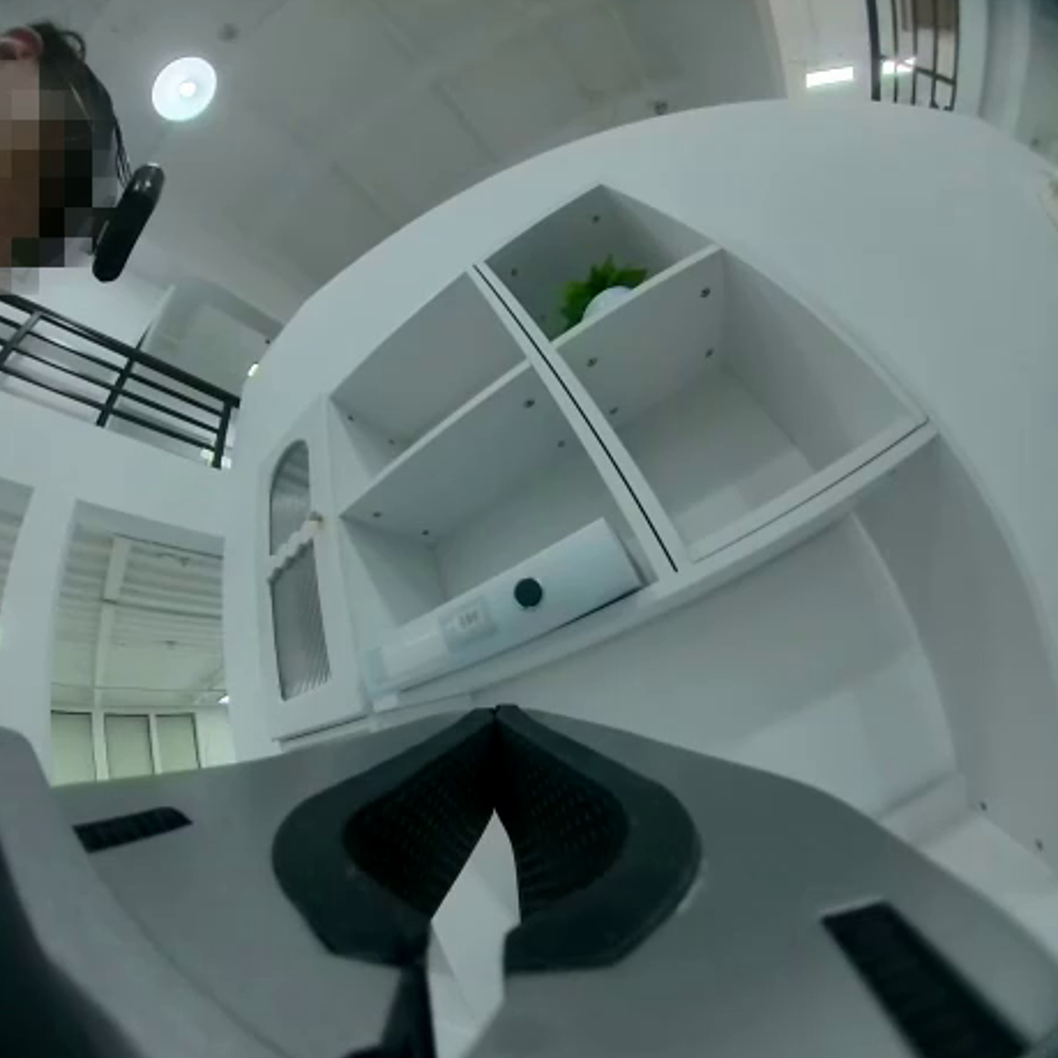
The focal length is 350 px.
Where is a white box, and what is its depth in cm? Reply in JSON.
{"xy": [505, 602], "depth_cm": 31.0}
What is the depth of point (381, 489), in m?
0.540
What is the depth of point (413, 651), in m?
0.352
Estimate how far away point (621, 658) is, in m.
0.507
